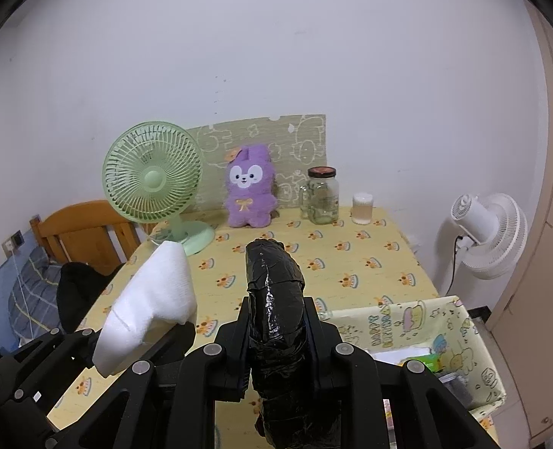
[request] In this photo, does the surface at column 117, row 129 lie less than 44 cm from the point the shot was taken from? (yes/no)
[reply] no
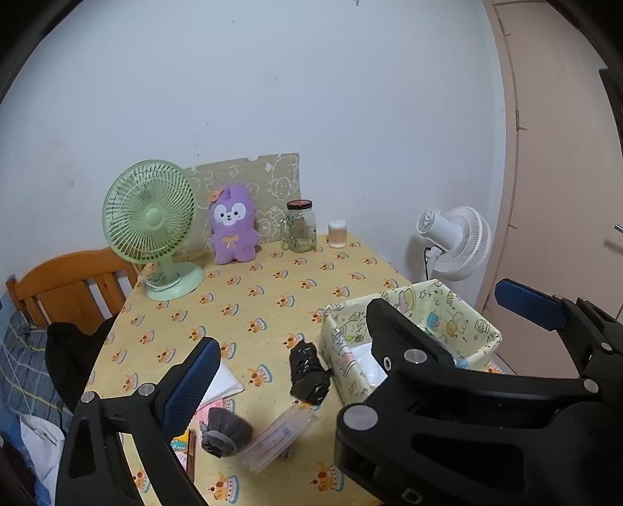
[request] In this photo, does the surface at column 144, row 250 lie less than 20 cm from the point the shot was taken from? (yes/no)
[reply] no
